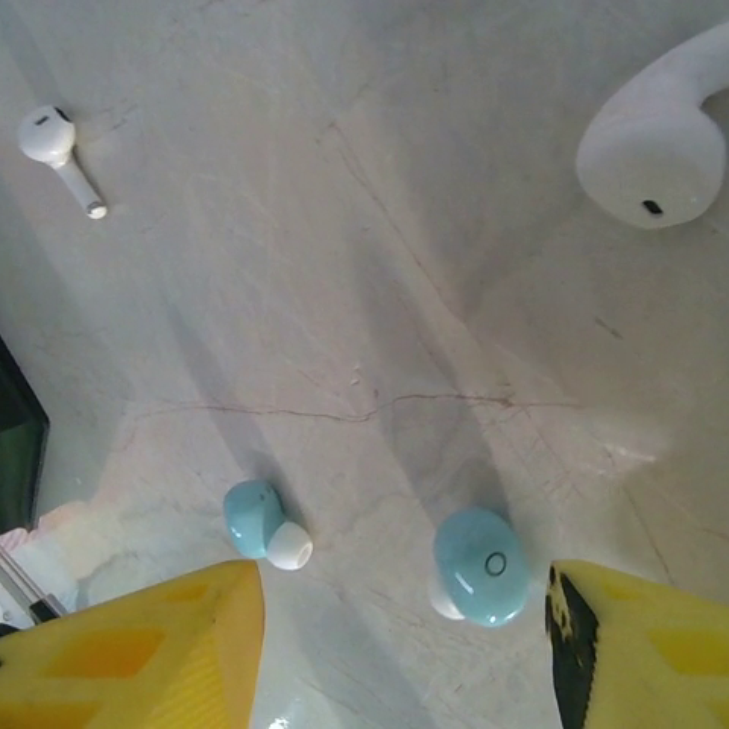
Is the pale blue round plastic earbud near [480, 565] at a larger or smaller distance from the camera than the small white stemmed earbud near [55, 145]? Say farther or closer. Closer.
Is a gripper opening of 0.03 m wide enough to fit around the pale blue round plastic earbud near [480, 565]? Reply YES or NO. YES.
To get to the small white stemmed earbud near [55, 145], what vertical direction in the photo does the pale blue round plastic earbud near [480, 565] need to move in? Up.
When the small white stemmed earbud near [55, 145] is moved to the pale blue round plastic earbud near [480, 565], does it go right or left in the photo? Right.
